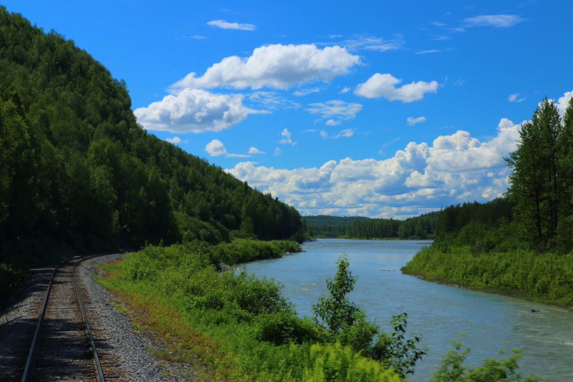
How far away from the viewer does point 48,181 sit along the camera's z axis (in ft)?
160

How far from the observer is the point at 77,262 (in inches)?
1590

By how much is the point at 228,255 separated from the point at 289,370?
55034mm

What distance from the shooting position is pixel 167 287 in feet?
81.4

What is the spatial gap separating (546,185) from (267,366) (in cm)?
4040

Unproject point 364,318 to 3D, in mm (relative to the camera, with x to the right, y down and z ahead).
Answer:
(2927, 4782, 15711)

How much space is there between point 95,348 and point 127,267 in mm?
23445

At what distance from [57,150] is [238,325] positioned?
56.9 meters

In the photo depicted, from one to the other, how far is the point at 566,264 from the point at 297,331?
26907 mm

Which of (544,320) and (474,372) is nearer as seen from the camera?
(474,372)

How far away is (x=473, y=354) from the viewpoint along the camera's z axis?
61.3 feet

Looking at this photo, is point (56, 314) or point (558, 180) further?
point (558, 180)

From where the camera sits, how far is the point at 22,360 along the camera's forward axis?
11.6m

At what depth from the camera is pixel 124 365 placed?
11539 mm

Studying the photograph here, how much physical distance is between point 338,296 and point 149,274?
62.7 feet

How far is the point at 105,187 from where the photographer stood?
68.1 m

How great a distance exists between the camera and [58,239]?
53188 millimetres

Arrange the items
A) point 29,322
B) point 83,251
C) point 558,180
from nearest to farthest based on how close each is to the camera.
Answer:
point 29,322 → point 558,180 → point 83,251

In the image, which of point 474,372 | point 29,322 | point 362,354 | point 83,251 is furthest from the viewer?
point 83,251

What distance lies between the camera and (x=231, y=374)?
11.3 meters

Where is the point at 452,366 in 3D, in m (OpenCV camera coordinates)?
(3.87, 4.09, 9.80)

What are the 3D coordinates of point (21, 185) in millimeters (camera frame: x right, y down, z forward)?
(-23792, -463, 37688)
